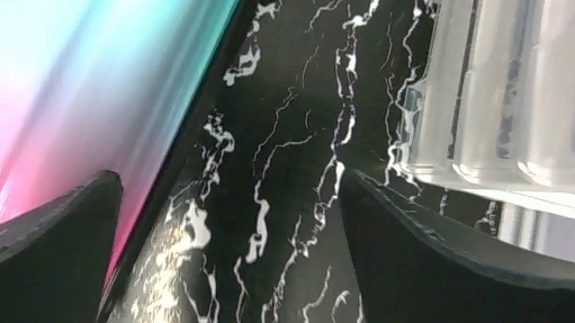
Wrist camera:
**Suppose the picture were reflected as in a mirror. Where would the gripper sit relative to the luggage, left or right?**
left

**Someone facing the camera is told to glance toward the organizer at column 508, row 42. With 12 o'clock straight ahead, should they glance nearer 3 o'clock or 9 o'clock?**
9 o'clock

**Which image direction, left or right, takes a centred tool toward the organizer at column 508, row 42?**
right

**If a perception system reported the luggage's side relative to the gripper in the camera view without error, which side would it report, left or right?**
left

